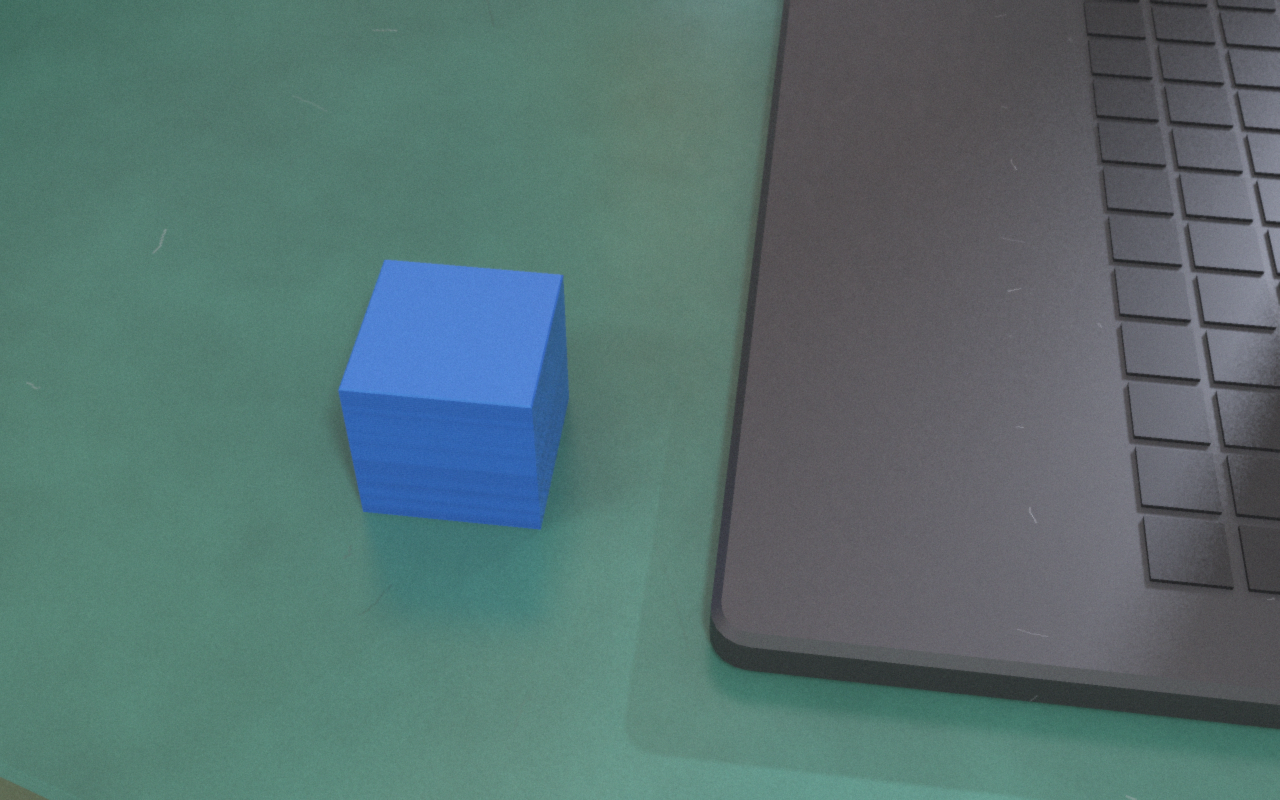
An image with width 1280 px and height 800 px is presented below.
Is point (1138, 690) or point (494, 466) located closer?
point (1138, 690)

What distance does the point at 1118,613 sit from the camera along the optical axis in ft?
0.99

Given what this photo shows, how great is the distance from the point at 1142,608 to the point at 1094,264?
0.329 ft

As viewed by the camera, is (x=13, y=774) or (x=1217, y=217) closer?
(x=13, y=774)

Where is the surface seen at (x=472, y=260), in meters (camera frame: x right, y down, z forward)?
(-0.042, -0.035, 0.390)

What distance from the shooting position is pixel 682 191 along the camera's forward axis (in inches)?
16.09

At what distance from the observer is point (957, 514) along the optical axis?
1.048ft

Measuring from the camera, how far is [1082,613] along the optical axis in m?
0.30

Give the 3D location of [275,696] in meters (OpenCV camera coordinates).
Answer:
(-0.071, 0.058, 0.304)

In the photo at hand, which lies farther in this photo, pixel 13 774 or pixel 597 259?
pixel 597 259

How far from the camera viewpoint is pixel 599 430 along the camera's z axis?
0.35 m

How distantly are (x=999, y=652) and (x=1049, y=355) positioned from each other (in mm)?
83

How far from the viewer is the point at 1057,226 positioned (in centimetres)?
38.1

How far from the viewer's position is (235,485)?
34.0 centimetres

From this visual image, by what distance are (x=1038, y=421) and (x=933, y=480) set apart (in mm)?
30

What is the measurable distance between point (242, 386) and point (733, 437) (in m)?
0.12

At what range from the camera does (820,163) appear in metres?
0.40

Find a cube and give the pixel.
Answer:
(458, 393)
